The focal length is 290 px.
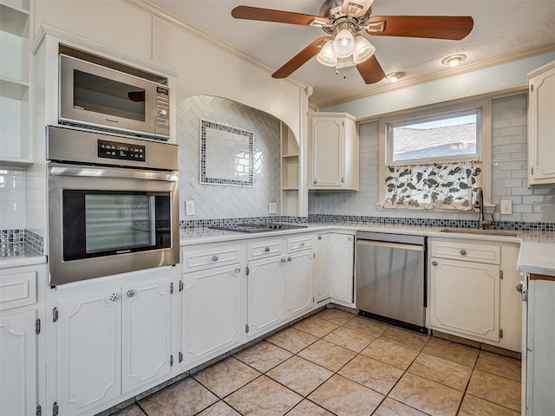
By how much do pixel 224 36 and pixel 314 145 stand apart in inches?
59.5

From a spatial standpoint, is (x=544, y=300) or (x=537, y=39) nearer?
(x=544, y=300)

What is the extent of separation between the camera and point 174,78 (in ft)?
5.93

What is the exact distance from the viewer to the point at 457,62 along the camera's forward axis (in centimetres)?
280

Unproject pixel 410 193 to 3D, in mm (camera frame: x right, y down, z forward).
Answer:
(1491, -160, 3266)

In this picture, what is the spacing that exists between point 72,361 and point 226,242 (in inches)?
41.7

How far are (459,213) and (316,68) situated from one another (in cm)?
206

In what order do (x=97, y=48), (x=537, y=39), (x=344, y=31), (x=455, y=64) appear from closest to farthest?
(x=97, y=48), (x=344, y=31), (x=537, y=39), (x=455, y=64)

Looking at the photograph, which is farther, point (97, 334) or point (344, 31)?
point (344, 31)

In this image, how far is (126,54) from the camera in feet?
5.13

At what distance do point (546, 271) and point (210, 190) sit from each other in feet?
7.82

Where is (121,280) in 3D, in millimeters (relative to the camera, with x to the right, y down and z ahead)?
(-834, 388, 1562)

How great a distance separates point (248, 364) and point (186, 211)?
1.33 metres

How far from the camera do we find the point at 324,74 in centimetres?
308

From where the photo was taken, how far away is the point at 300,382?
192cm

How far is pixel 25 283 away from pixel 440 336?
2967 mm

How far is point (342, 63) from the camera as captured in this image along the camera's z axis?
6.72ft

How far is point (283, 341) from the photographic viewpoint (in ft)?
8.12

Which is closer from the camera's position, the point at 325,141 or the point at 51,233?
the point at 51,233

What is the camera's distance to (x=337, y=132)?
11.2ft

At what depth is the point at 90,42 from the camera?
1441 millimetres

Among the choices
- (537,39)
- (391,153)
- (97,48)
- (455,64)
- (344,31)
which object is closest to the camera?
(97,48)

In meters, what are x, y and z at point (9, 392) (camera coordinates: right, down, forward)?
(-1.15, 0.79, 1.25)
